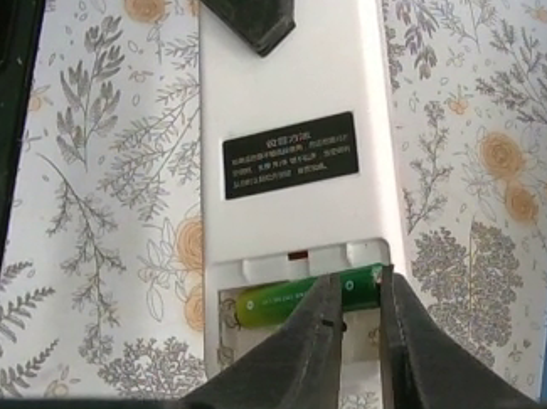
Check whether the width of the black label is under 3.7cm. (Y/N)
Y

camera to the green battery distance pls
16cm

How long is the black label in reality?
4cm

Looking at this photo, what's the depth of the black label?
17cm

